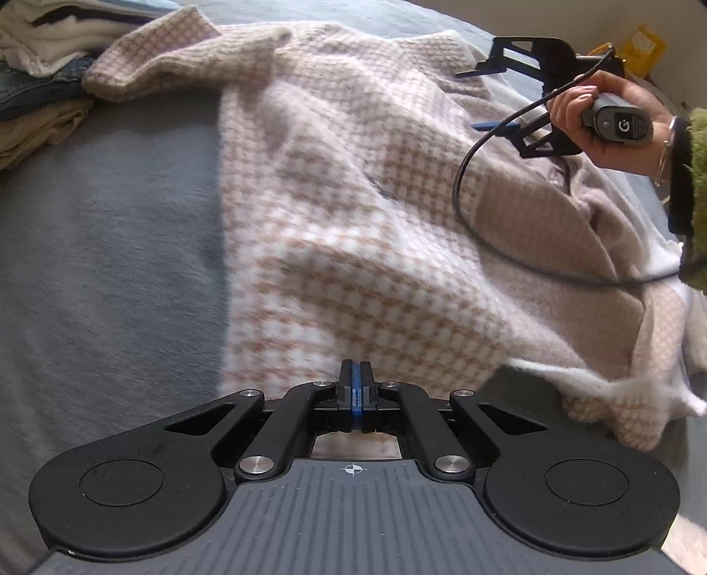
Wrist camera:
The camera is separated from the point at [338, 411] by 10.5cm.
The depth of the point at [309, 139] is 21.3cm.
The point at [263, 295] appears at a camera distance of 17.3cm.
